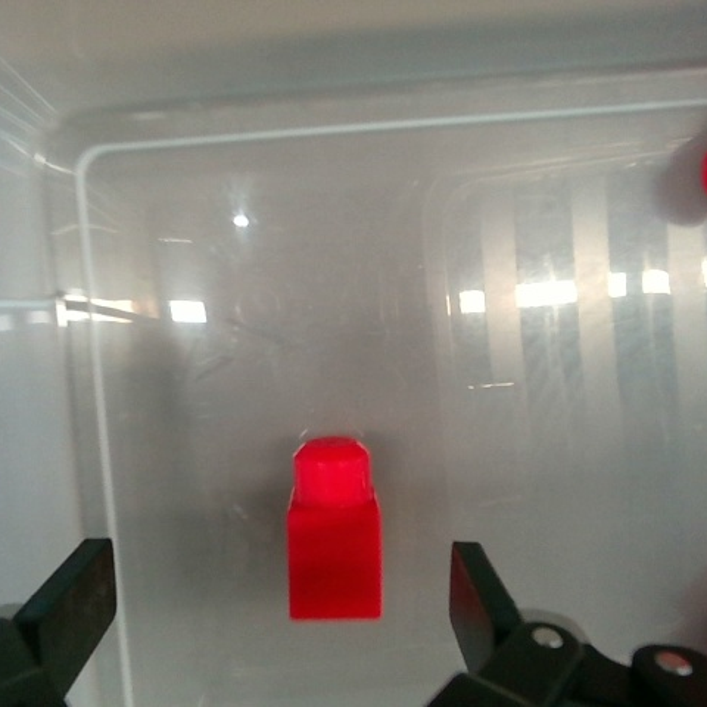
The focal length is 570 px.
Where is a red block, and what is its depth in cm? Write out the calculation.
Position in the image: (335, 535)
Endpoints: (287, 528), (382, 528)
Size in the image = 382 − 287 = 95 px
Actual size ≈ 3.0 cm
Distance = focal length × actual size / size in the image = 570 × 3.0 / 95 = 18.0 cm
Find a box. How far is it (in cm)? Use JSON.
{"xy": [212, 383], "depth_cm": 22.2}
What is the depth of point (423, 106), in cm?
21.4
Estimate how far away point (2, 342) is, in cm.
22.5
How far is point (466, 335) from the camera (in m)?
0.218
